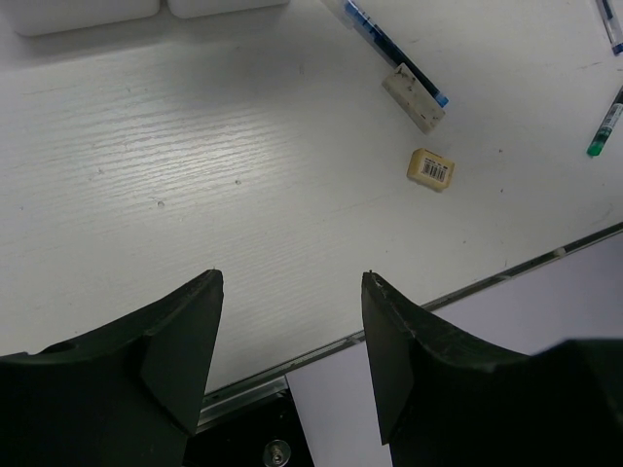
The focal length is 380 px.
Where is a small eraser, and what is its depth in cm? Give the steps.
Position in the image: (403, 87)
Opposite edges: (392, 73), (436, 124)
Apparent size = √((436 − 392)² + (124 − 73)²) = 67 px
True size ≈ 5.4 cm
Depth = focal length × true size / apparent size = 380 × 5.4 / 67 = 30.6 cm
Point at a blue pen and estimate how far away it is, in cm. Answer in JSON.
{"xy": [382, 39], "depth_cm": 29.8}
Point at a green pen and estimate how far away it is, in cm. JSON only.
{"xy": [615, 112], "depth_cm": 36.3}
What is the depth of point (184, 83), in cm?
26.2
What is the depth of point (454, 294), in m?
0.317
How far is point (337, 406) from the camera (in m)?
0.284
